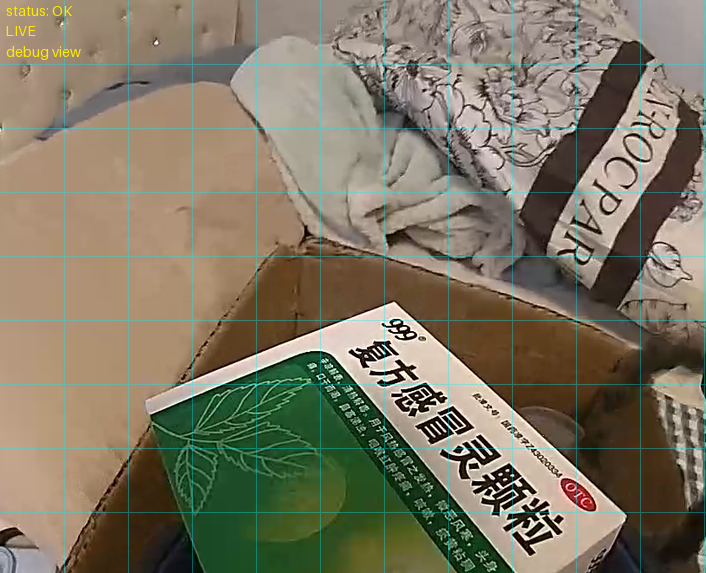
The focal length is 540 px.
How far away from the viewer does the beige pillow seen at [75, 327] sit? 33.6cm
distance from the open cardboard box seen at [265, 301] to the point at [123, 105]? 45.2cm
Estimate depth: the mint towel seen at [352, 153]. 56.8cm
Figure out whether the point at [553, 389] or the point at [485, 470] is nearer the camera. the point at [485, 470]
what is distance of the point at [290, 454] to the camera 10.6cm
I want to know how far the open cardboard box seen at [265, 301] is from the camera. 29.4cm
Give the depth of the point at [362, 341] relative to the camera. 13.7cm
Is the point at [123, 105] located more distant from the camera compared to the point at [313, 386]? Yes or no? yes
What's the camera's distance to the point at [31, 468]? 27.1cm
